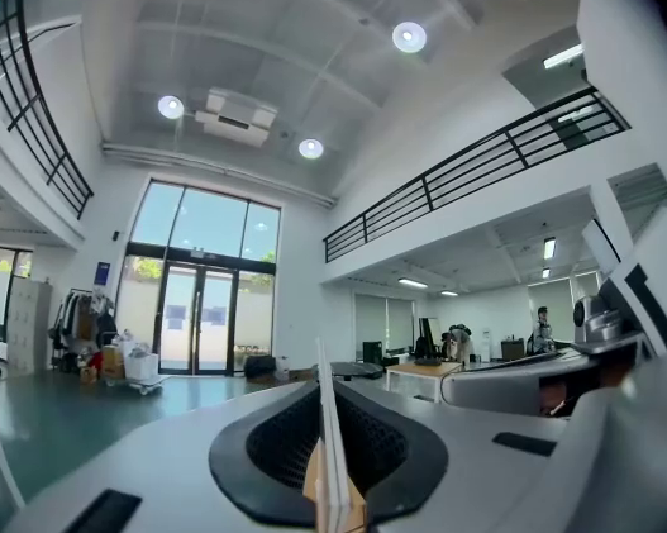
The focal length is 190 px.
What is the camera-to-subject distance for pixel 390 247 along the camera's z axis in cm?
313.5

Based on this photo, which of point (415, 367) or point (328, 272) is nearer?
point (415, 367)

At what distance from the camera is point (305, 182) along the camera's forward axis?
5.08 metres

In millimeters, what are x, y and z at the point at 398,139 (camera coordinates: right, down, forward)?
(1305, -2561, 3497)

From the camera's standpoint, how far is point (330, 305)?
477.1cm

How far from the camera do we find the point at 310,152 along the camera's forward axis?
12.404 ft

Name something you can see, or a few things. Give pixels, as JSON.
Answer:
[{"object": "thin white card", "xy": [327, 448]}]

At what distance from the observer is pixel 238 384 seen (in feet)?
9.27

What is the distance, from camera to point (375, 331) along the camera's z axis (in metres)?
5.48

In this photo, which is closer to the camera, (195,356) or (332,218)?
(195,356)

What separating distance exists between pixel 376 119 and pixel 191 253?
504.4cm

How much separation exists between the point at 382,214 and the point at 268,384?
389.1cm

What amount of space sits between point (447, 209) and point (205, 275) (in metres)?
4.46

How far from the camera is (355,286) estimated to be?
212.30 inches

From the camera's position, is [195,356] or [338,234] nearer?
[195,356]

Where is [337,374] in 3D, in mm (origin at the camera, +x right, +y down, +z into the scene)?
(46, 1003, 1616)

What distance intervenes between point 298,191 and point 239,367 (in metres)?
4.43

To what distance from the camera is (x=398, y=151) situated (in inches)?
137.31
